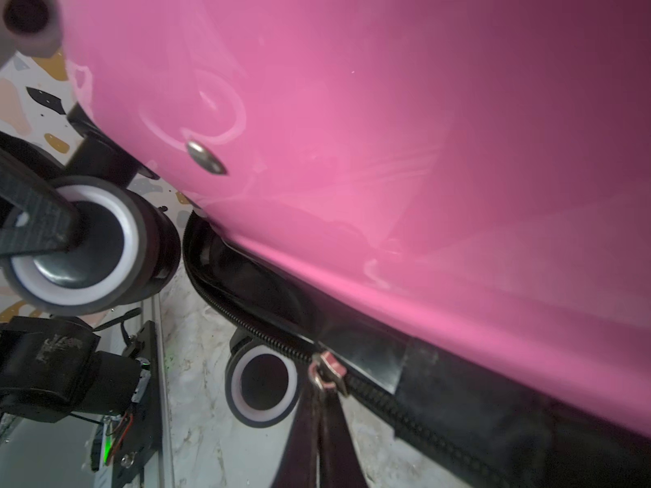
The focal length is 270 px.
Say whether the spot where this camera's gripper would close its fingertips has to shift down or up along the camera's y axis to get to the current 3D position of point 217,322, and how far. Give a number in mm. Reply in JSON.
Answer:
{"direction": "down", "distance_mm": 41}

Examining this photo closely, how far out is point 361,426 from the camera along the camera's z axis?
185 millimetres

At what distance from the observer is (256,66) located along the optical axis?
0.184ft

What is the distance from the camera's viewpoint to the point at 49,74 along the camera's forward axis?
1.378 feet

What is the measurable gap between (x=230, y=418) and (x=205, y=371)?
0.236ft

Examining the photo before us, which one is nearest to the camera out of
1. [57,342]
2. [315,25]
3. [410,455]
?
[315,25]

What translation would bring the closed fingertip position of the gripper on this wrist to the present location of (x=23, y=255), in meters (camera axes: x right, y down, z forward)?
(-0.119, -0.046, 0.011)

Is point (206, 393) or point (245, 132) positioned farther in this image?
point (206, 393)

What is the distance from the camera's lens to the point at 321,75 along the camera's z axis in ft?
0.171

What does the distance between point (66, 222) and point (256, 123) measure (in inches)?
3.93

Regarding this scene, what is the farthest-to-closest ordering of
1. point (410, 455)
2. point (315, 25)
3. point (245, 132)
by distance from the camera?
point (410, 455) > point (245, 132) > point (315, 25)

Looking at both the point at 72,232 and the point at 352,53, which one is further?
the point at 72,232

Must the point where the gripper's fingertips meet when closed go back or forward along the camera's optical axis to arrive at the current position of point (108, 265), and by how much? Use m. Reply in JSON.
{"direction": "forward", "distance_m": 0.020}

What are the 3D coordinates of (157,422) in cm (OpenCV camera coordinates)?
(-19.1, 18.9, 30.6)

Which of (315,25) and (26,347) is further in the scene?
(26,347)

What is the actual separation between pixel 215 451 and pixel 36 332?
0.221 meters

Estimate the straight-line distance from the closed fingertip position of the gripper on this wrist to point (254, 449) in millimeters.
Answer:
177

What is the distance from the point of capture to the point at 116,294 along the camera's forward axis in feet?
0.379

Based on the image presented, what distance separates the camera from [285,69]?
0.054 meters

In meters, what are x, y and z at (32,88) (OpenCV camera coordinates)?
(-0.465, -0.231, 0.418)

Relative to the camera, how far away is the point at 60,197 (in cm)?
11.0

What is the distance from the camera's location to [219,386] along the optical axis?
0.928ft

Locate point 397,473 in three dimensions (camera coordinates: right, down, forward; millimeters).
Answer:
(42, 125, 162)

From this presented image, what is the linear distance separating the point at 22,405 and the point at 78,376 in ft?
0.147

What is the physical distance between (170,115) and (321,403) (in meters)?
0.089

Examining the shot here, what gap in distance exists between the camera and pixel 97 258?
0.377 feet

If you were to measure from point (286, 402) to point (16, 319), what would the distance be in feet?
0.967
